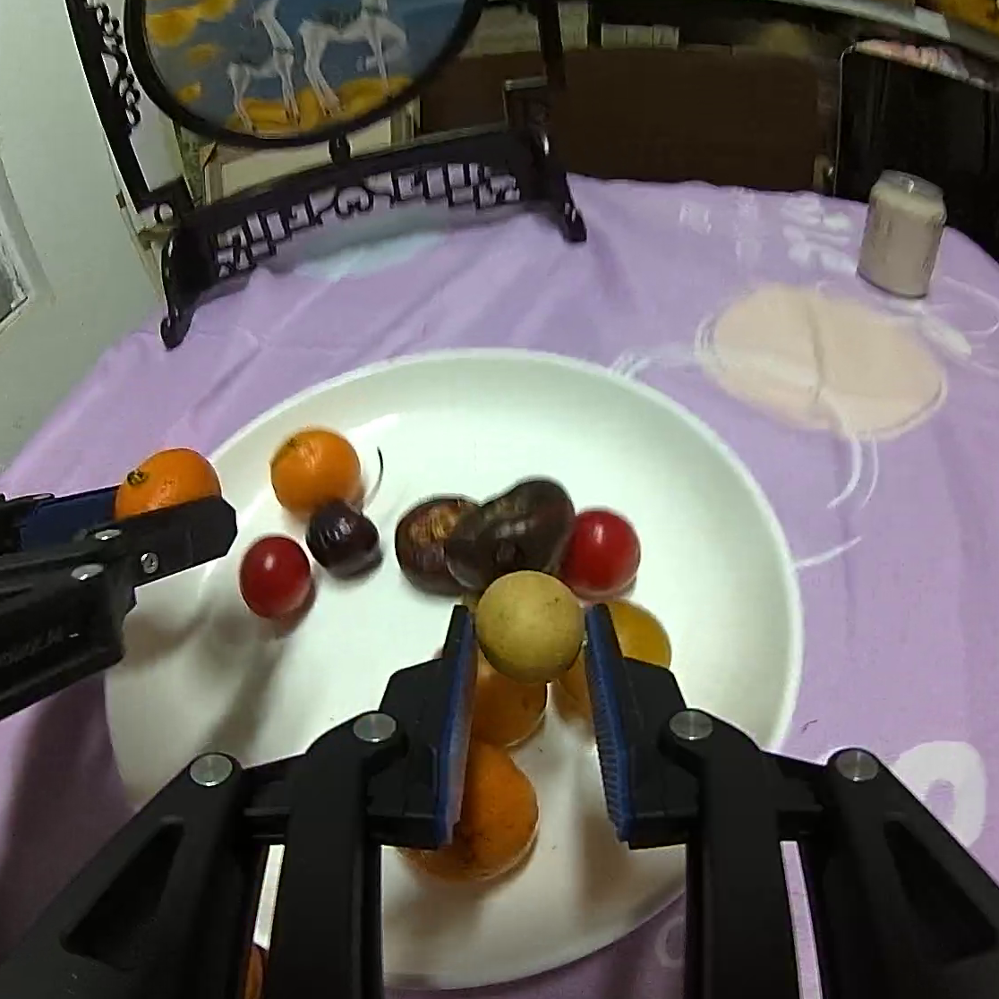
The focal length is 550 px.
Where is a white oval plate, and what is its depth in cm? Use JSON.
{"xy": [210, 676], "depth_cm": 18.2}
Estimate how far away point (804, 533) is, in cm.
21.2
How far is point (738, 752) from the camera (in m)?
0.067
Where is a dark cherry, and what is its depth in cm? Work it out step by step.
Location: (345, 542)
Edges: (314, 512), (371, 568)
Apparent size = √((371 − 314)² + (568 − 512)²) = 80 px
Real size ≈ 3.1 cm
Depth = focal length × real size / apparent size = 550 × 3.1 / 80 = 21.3 cm
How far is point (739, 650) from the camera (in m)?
0.161
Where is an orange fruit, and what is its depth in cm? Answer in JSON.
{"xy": [175, 474], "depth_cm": 14.0}
